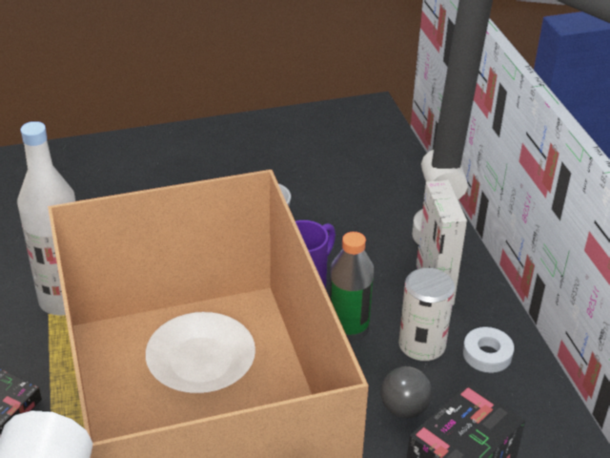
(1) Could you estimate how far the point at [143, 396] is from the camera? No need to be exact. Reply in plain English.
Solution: It's about 1.4 metres away.
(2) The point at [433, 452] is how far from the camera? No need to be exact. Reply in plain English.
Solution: Roughly 1.2 metres.
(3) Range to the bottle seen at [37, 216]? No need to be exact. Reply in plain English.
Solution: Close to 1.4 metres.
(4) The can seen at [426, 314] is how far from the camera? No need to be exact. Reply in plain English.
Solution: It's roughly 1.4 metres from the lens.
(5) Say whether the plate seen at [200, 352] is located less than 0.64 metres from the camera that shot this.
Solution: no
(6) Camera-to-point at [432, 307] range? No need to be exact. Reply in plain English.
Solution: Close to 1.4 metres.
